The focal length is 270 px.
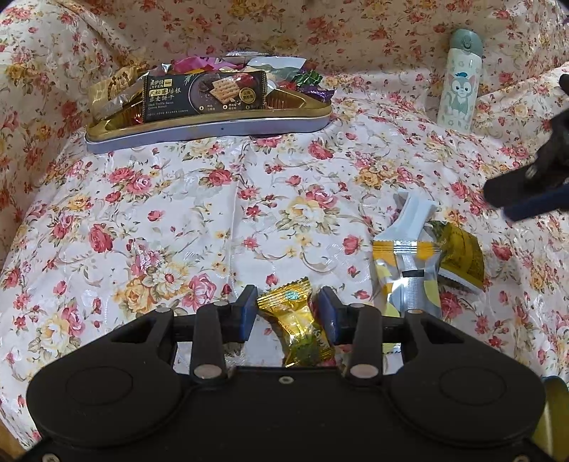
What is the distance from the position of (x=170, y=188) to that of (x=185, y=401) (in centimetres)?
20.4

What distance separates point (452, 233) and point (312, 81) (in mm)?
252

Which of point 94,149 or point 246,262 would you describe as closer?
point 246,262

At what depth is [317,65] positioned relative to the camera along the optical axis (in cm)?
40.0

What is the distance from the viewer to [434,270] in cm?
16.2

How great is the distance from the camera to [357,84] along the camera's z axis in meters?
0.40

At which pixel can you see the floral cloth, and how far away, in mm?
(178, 220), 199 mm

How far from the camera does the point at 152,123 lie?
24.0 cm

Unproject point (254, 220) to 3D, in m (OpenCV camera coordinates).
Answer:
(-0.026, -0.009, 0.207)

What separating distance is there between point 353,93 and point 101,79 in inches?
16.37

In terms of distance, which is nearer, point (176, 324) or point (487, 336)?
point (176, 324)

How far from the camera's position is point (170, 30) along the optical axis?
30.1 centimetres

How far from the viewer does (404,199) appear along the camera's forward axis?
24.0cm

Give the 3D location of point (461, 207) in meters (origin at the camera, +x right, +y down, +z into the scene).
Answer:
(0.186, -0.027, 0.239)

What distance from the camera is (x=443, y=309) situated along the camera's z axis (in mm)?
168

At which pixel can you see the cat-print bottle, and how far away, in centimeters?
(457, 82), 32.1 centimeters

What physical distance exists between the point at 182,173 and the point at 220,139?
0.06 meters

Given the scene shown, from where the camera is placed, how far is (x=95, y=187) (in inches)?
8.46
